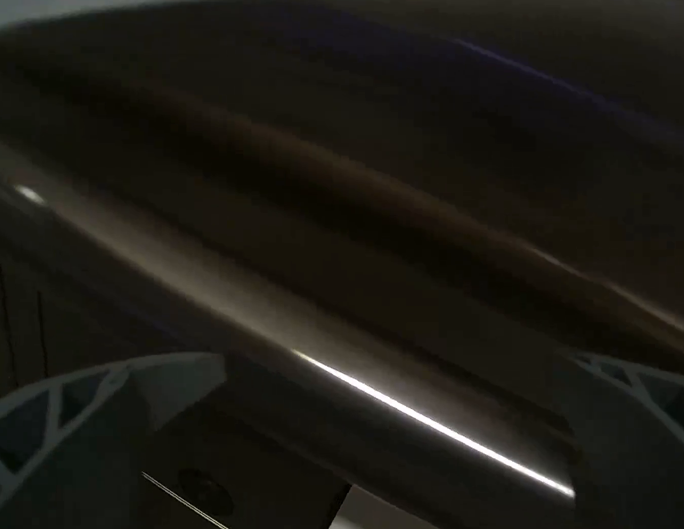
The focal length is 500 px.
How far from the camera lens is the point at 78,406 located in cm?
8.1

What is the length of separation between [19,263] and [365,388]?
10.6cm

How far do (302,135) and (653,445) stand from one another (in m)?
0.144

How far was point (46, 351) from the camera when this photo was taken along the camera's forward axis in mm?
291

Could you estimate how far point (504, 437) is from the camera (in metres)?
0.112

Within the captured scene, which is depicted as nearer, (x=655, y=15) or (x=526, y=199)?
(x=655, y=15)

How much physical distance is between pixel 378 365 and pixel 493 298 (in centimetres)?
7.5

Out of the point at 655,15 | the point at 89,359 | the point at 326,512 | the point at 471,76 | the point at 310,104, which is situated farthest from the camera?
the point at 89,359

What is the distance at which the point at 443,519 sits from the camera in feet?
0.382

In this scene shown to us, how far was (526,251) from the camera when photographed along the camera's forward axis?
167 millimetres

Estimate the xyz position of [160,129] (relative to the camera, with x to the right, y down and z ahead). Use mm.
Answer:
(-75, -54, 198)

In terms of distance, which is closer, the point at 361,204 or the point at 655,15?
the point at 655,15

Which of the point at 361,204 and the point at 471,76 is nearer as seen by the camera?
the point at 471,76

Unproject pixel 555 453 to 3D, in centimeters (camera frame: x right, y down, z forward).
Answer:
(4.8, 4.4, 11.0)

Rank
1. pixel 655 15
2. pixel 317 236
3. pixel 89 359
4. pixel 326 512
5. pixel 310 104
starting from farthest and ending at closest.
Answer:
pixel 89 359
pixel 326 512
pixel 317 236
pixel 310 104
pixel 655 15

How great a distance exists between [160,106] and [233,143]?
1.36 inches

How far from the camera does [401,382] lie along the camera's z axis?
0.120m

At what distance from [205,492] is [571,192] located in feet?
0.831

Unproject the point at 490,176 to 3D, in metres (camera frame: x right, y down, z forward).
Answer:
(0.049, -0.029, 0.158)

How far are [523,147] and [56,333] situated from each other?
265 mm

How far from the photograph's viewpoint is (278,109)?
0.175m

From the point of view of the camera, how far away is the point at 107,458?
7.9 centimetres

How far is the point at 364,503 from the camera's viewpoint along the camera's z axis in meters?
0.191
